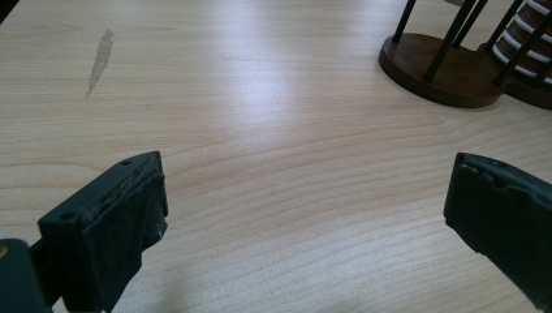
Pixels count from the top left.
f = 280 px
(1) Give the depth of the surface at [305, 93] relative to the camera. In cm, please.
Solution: 21cm
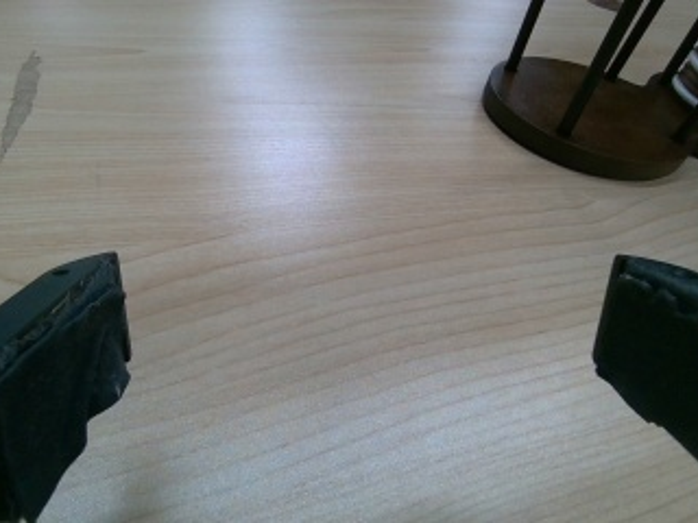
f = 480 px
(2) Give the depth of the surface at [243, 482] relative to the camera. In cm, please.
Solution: 11cm
